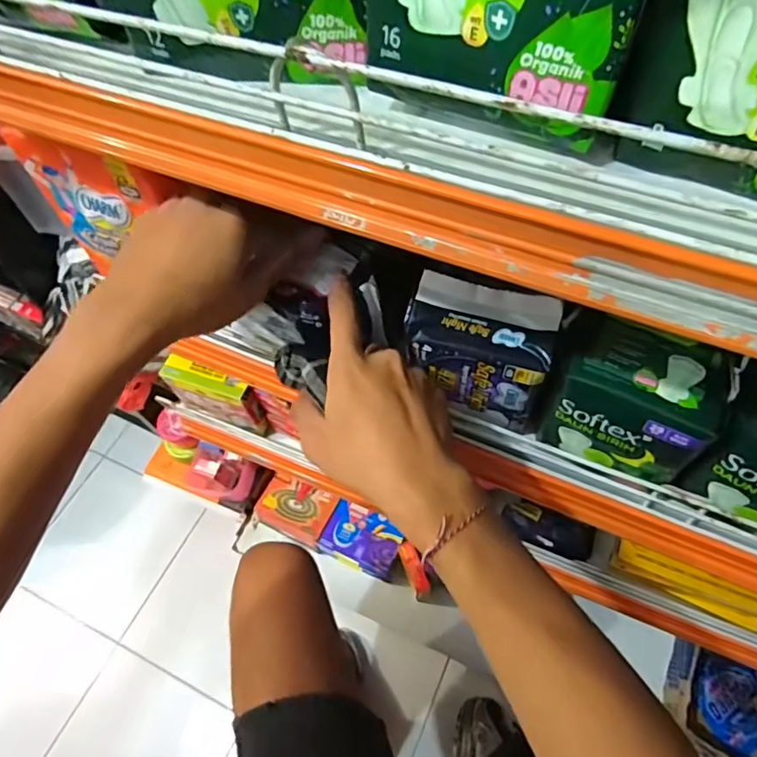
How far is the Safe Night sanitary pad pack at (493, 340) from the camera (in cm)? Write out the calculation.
Opposite edges: (406, 332), (551, 366)
Actual span: about 10.8 cm
Span in pixels = sqrt((551 - 406)^2 + (366 - 332)^2) = 149 px
Focal length: about 530 px
Distance = focal length * actual span / span in pixels = 530 * 10.8 / 149 = 38.4 cm
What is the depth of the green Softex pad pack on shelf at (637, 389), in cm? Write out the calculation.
Opposite edges: (560, 374), (722, 428)
Actual span: about 12.0 cm
Span in pixels = sqrt((722 - 560)^2 + (428 - 374)^2) = 171 px
Distance = focal length * actual span / span in pixels = 530 * 12.0 / 171 = 37.2 cm
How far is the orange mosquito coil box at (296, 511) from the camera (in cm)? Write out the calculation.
Opposite edges: (263, 492), (327, 523)
Actual span: about 13.2 cm
Span in pixels = sqrt((327 - 263)^2 + (523 - 492)^2) = 71 px
Distance = focal length * actual span / span in pixels = 530 * 13.2 / 71 = 98.5 cm
